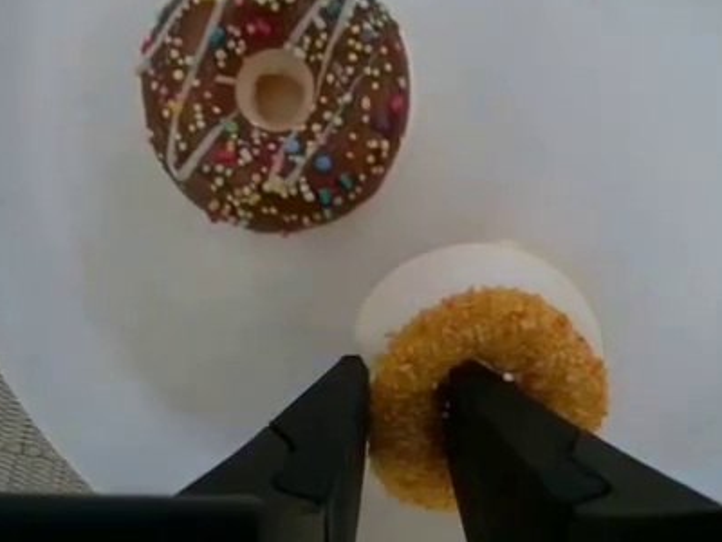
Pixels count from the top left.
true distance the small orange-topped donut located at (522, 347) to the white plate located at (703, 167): 0.063 metres
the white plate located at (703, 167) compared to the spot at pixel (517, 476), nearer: the spot at pixel (517, 476)
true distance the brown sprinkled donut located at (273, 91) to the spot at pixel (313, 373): 0.054 metres
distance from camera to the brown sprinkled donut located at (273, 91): 0.101 metres
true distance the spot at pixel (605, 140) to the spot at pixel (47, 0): 0.110 metres
